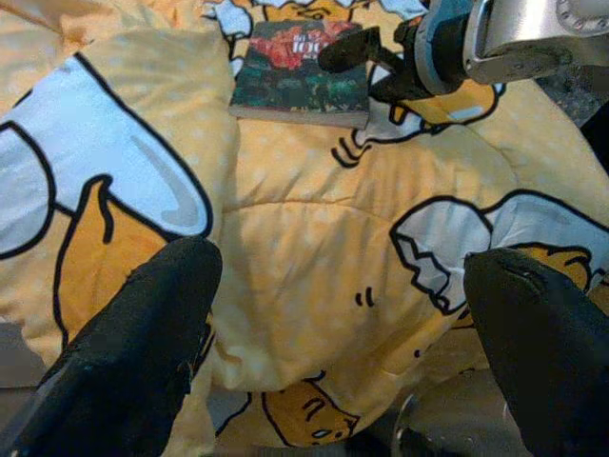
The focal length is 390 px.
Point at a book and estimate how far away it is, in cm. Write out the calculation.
Position in the image: (284, 86)
Edge pixels: (243, 66), (365, 76)
Size in the image = sqrt((365 - 243)^2 + (76 - 66)^2) = 122 px
Physical size ≈ 13.9 cm
Depth = focal length * physical size / size in the image = 390 * 13.9 / 122 = 44.4 cm
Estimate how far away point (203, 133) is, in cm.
33.2
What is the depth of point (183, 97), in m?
0.348
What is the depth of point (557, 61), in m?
0.240
